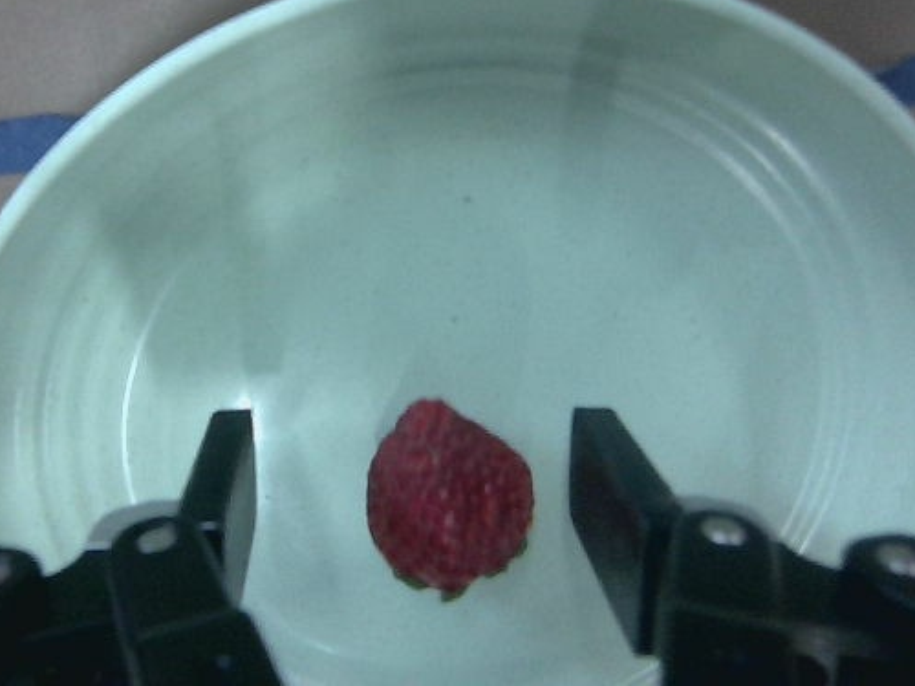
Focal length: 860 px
Q: Along the hand's own axes, what displacement gets it to the plate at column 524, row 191?
A: 0.8 inches to the right, 1.9 inches up, 0.2 inches forward
